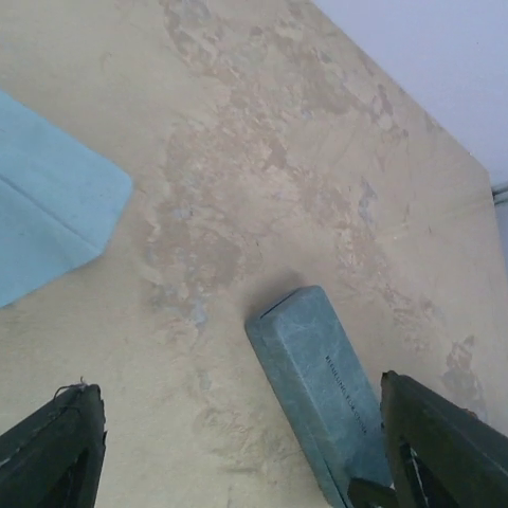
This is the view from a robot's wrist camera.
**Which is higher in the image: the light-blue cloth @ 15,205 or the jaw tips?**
the light-blue cloth @ 15,205

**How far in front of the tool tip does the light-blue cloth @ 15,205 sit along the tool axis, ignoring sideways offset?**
about 0.145 m

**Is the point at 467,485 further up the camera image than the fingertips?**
no

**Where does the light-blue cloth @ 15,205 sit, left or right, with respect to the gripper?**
left

